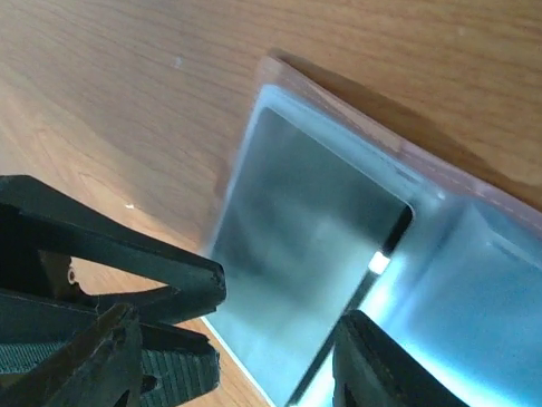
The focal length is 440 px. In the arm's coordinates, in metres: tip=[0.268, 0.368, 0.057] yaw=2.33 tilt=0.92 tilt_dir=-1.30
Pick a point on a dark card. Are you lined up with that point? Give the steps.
Dark card: at (310, 206)
Going straight down, the gripper lands at: (341, 287)
Error right in the image ≈ -0.011 m
Error up in the image ≈ 0.022 m
Image right, in the arm's axes = (cos(yaw), sin(yaw)) = (cos(2.33), sin(2.33)) = (-0.688, 0.725)
Image up, in the arm's axes = (-sin(yaw), cos(yaw)) = (-0.725, -0.688)
Move = error right × image right + error up × image up = -0.011 × (-0.688, 0.725) + 0.022 × (-0.725, -0.688) = (-0.008, -0.023) m
New position = tip + move = (0.268, 0.368) + (-0.008, -0.023) = (0.260, 0.345) m
Distance to move = √((-0.008)² + (-0.023)²) = 0.024 m
Lined up (within 0.02 m)? 0.024 ≥ 0.02, so no
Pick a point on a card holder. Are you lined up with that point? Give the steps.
Card holder: at (482, 290)
Going straight down, the gripper lands at: (341, 287)
Error right in the image ≈ 0.035 m
Error up in the image ≈ 0.009 m
Image right, in the arm's axes = (cos(yaw), sin(yaw)) = (cos(2.33), sin(2.33)) = (-0.688, 0.725)
Image up, in the arm's axes = (-sin(yaw), cos(yaw)) = (-0.725, -0.688)
Move = error right × image right + error up × image up = 0.035 × (-0.688, 0.725) + 0.009 × (-0.725, -0.688) = (-0.031, 0.019) m
New position = tip + move = (0.268, 0.368) + (-0.031, 0.019) = (0.237, 0.387) m
Distance to move = √((-0.031)² + 0.019²) = 0.036 m
Lined up (within 0.02 m)? 0.036 ≥ 0.02, so no
